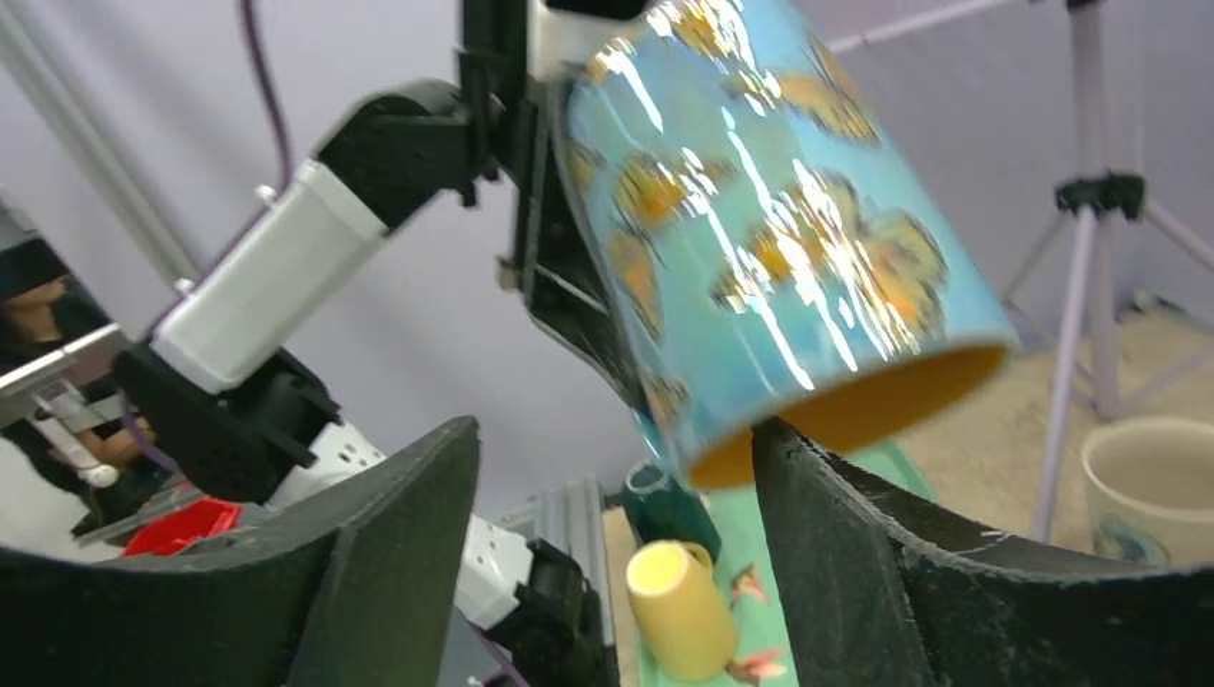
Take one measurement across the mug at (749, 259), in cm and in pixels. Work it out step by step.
Real span ≈ 12.9 cm
Endpoints: (611, 40), (866, 444)
Apparent span = √((866 − 611)² + (444 − 40)²) = 478 px
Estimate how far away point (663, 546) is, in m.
0.54
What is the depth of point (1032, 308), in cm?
78.1
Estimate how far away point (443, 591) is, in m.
0.12
